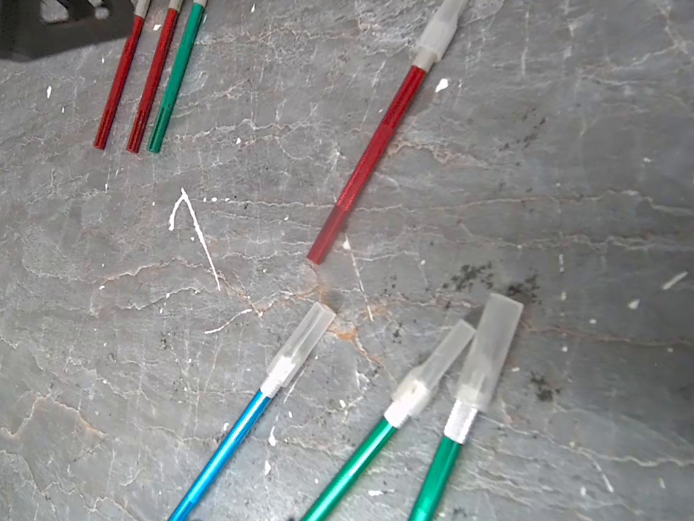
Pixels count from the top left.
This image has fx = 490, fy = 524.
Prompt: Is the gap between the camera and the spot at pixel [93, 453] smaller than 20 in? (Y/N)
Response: Y

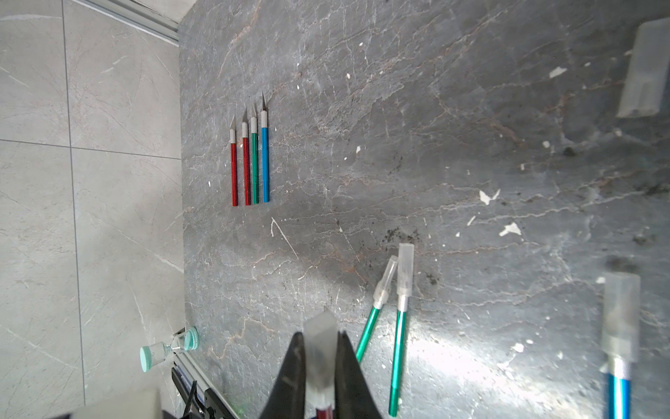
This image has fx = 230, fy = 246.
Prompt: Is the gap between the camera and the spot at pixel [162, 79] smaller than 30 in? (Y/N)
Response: Y

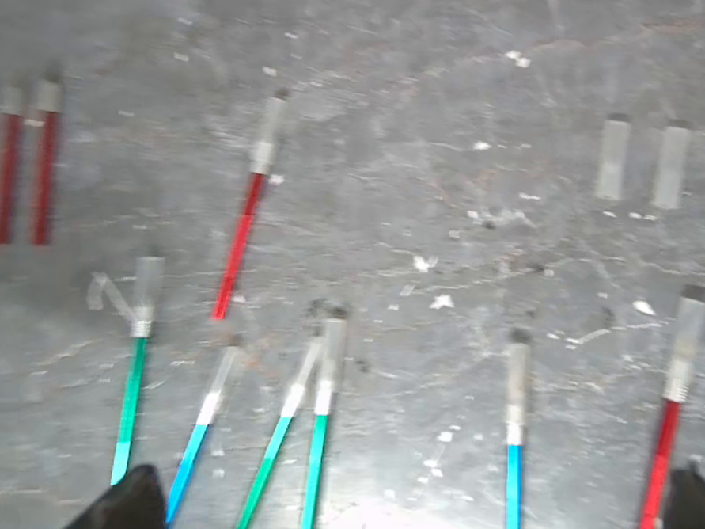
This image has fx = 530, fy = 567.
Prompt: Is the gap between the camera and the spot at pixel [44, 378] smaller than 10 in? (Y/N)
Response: N

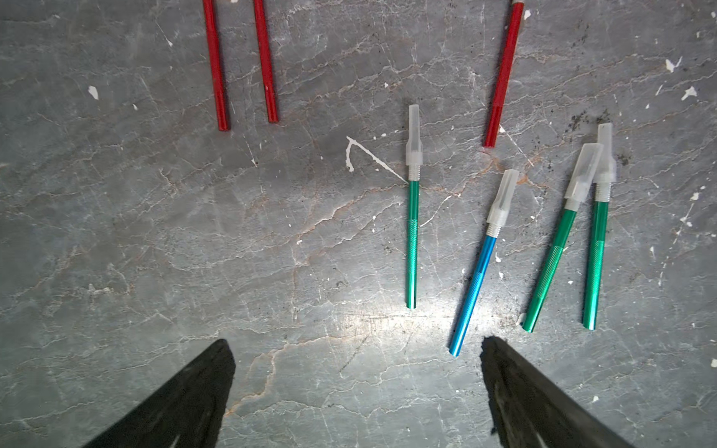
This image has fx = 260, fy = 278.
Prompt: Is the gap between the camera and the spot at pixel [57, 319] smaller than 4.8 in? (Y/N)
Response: N

